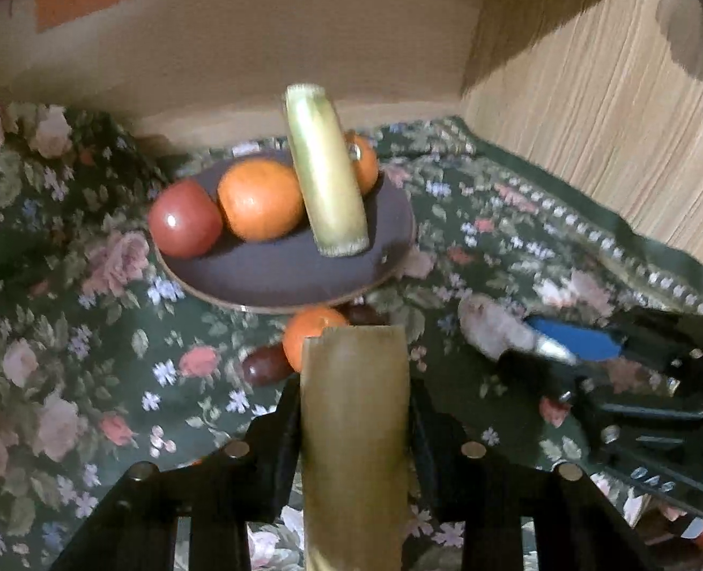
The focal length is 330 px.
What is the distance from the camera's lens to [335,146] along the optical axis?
0.642 ft

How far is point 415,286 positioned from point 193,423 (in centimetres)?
16.2

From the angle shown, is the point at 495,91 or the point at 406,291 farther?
the point at 495,91

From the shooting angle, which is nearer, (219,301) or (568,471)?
(568,471)

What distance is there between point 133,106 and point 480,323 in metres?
0.356

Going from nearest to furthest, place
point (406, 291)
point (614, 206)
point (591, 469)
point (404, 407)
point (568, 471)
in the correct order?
point (568, 471), point (404, 407), point (591, 469), point (406, 291), point (614, 206)

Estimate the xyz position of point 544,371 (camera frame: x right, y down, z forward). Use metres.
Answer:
(0.090, 0.039, 0.131)

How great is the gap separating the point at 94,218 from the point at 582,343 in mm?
370

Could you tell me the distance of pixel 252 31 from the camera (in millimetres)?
246

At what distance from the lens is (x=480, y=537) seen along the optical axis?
0.046m

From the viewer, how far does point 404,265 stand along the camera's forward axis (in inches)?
9.21

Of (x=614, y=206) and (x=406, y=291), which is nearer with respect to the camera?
(x=406, y=291)

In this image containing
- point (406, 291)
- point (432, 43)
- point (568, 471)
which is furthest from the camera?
point (432, 43)

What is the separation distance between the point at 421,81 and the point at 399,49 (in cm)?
6.4

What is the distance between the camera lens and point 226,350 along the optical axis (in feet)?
0.569

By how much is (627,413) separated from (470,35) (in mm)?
475

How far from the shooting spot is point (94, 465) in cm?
11.0

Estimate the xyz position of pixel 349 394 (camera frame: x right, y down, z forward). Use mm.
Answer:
(-1, 32, 93)

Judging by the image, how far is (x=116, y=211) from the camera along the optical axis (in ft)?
0.806

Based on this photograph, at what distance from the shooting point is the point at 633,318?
13.6 cm

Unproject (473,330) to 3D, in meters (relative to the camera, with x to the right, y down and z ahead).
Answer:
(0.067, 0.024, 0.171)

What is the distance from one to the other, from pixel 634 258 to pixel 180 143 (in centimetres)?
49.9

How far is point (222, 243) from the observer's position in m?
0.222
